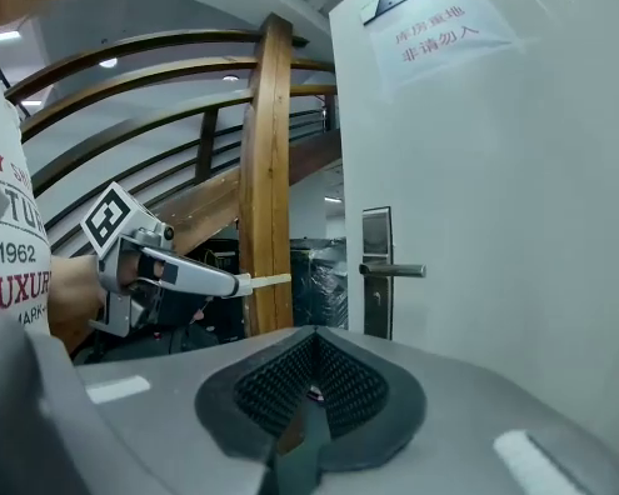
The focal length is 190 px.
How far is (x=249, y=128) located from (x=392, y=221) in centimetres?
67.8

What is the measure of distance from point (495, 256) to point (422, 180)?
0.634ft

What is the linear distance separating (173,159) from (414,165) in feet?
7.249

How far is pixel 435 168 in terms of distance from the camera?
0.294 meters

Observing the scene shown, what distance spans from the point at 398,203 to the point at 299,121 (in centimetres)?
305.1

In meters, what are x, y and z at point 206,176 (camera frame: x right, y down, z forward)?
(-1.105, -0.740, 1.825)

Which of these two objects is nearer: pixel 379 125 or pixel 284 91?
pixel 379 125

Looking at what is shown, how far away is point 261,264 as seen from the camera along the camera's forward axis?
66.3 cm

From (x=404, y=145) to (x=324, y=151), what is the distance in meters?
0.850

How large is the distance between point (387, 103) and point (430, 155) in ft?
0.597

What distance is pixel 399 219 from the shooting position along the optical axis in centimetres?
36.6

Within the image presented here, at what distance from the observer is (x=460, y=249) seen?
27.3cm

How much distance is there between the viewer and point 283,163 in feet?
2.342

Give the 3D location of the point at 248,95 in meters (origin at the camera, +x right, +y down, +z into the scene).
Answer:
(-0.272, -0.641, 0.653)

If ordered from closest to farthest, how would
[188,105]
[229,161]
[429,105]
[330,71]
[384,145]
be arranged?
[429,105] < [384,145] < [188,105] < [330,71] < [229,161]

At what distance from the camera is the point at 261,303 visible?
661 millimetres

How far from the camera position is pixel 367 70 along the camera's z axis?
380 millimetres

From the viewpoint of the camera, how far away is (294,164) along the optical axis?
93.0 cm

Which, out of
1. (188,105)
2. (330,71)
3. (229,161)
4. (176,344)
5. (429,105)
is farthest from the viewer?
(229,161)

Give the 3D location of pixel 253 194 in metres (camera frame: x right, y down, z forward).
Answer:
(-0.201, -0.186, 0.643)

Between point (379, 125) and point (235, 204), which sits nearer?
point (379, 125)

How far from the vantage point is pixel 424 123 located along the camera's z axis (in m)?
0.297

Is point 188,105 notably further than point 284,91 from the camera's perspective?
No
